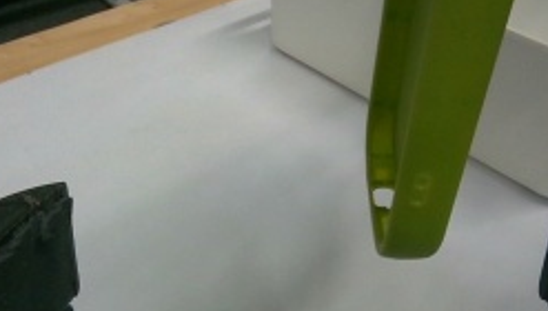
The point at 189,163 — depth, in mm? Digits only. 316
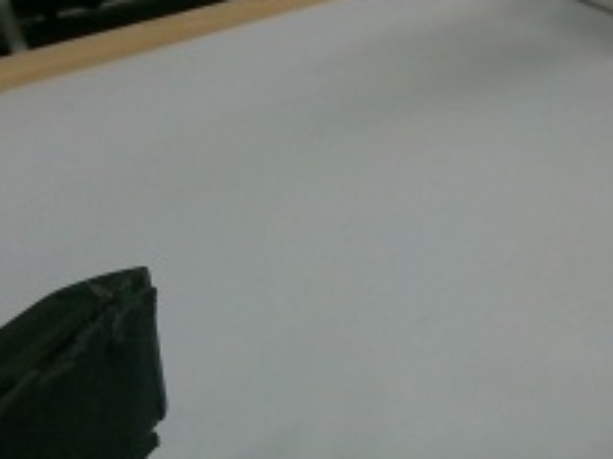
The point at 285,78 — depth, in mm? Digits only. 394
